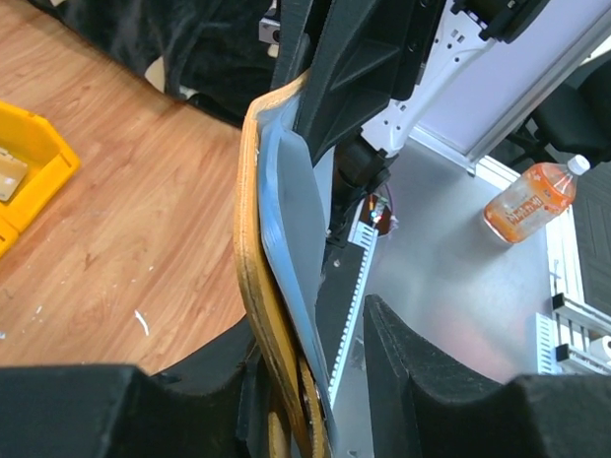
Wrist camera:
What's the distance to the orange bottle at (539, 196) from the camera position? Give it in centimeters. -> 73.9 cm.
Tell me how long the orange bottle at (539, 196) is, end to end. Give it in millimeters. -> 198 mm.
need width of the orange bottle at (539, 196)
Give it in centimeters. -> 9.5 cm.
